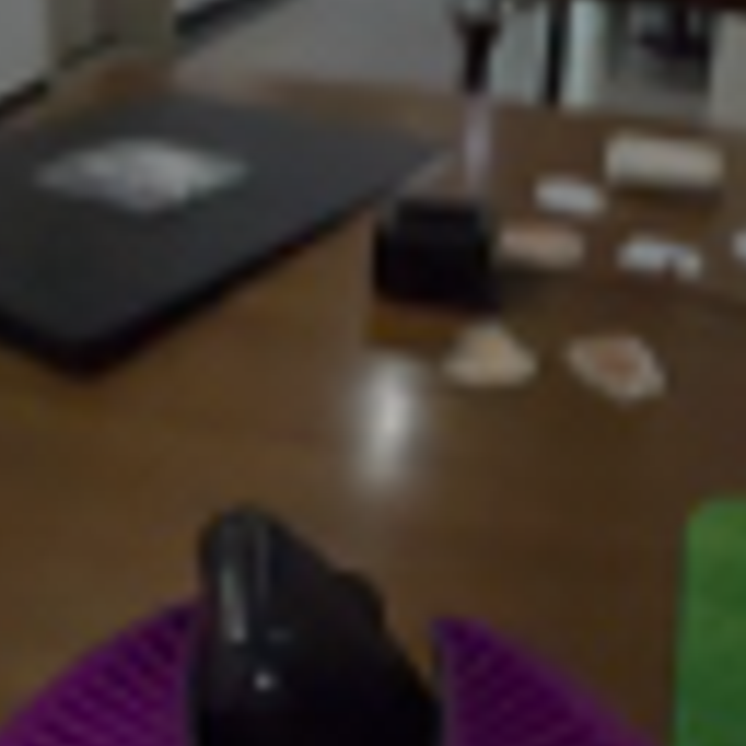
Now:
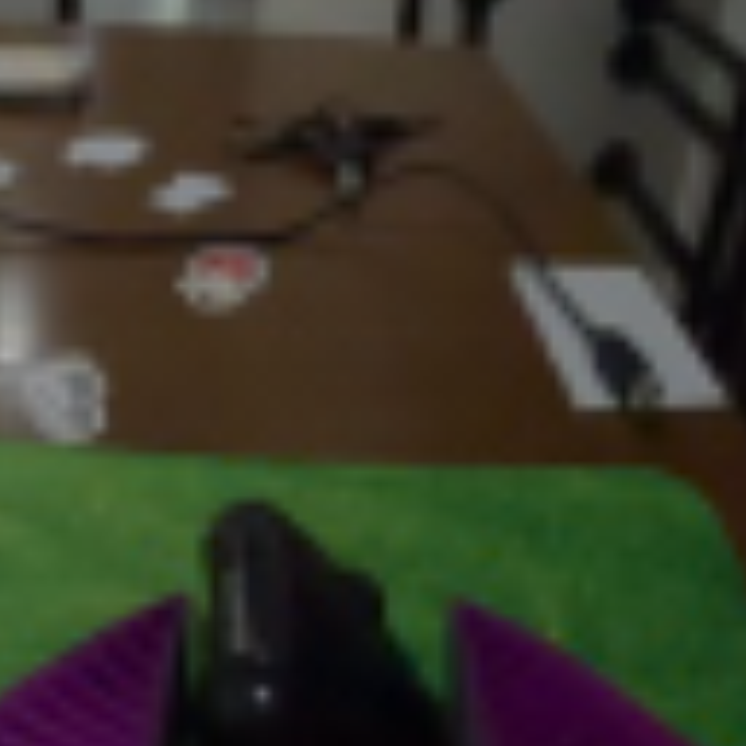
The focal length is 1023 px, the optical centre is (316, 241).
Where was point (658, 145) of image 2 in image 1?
out of view
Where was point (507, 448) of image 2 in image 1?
out of view
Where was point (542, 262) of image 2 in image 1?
out of view
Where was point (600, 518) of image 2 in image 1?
out of view
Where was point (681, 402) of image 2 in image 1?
out of view
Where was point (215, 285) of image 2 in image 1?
out of view
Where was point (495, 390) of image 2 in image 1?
out of view
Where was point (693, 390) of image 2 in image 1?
out of view
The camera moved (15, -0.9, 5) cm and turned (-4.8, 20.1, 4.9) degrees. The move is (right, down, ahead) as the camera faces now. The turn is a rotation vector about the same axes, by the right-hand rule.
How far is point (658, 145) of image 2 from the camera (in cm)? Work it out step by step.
Same point in image 1: out of view, so can't triangulate
Estimated depth ≈ 166.4 cm
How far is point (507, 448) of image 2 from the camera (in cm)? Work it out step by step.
Same point in image 1: out of view, so can't triangulate
Estimated depth ≈ 31.4 cm
